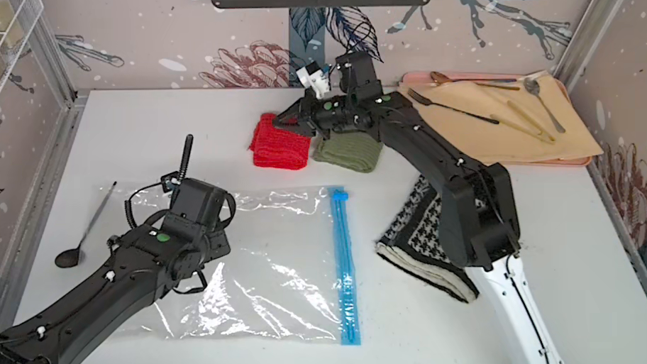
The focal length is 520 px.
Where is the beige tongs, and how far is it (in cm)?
(541, 131), 114.5 cm
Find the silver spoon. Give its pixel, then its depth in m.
(531, 85), 1.228 m
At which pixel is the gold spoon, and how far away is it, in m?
(438, 77), 1.247 m
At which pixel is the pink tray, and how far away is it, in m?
(429, 76), 1.250 m
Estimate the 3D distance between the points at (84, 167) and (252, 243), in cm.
41.2
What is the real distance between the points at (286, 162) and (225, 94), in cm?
30.4
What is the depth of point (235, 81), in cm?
127.5
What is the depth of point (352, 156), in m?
1.057
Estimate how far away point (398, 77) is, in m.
1.261
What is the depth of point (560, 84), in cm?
122.6
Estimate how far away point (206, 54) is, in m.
1.231
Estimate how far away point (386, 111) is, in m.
0.825
